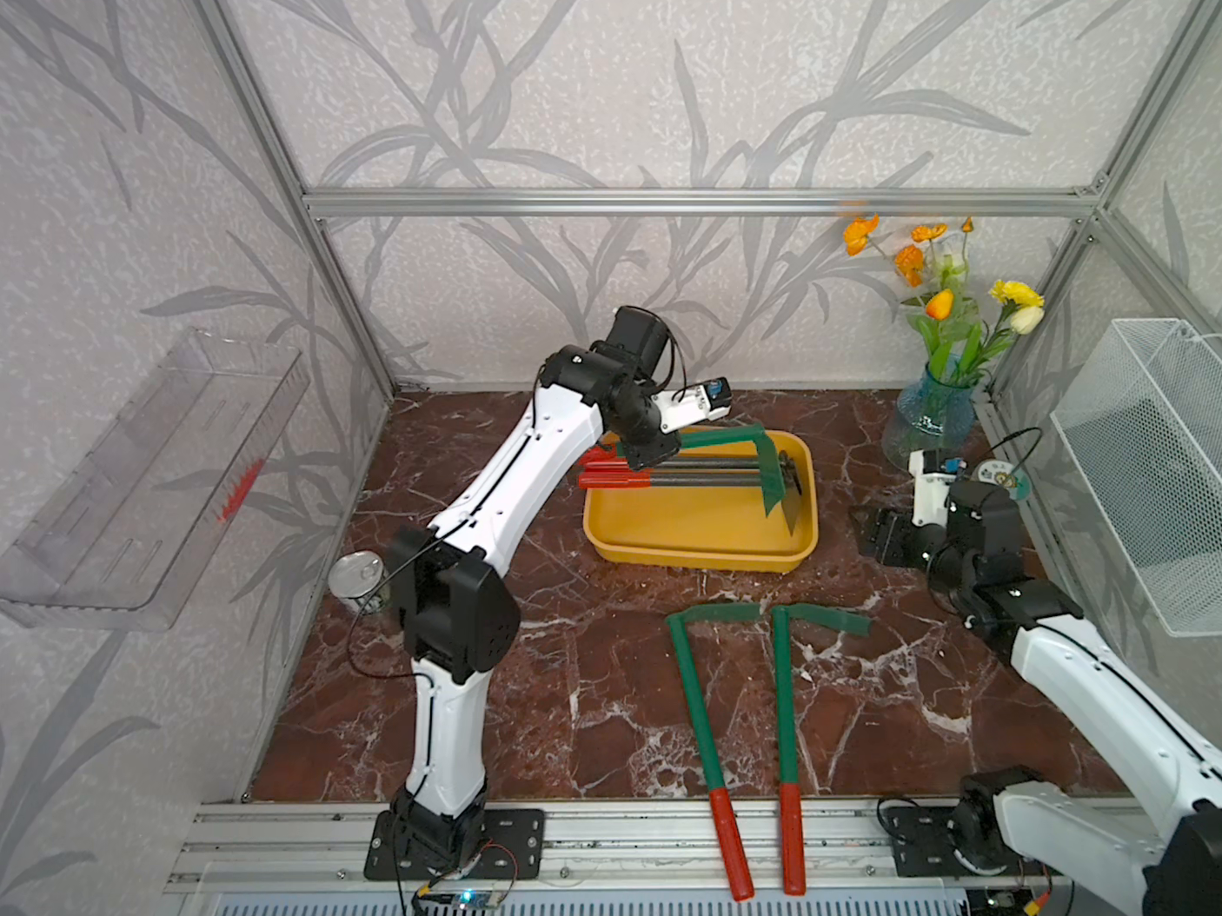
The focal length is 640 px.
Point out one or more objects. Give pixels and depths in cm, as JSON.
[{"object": "tin can", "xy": [359, 578], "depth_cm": 91.9}, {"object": "artificial flower bouquet", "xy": [959, 338], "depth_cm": 95.8}]
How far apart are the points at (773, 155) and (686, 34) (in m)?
0.206
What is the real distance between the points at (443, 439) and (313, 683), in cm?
44.7
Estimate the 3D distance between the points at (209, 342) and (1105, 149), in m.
1.233
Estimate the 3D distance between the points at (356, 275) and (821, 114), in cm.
78.0
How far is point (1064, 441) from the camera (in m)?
0.888
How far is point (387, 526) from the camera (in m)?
1.045
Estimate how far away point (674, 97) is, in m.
0.877
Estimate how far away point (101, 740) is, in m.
0.649
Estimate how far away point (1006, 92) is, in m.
0.871
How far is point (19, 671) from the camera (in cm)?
56.9
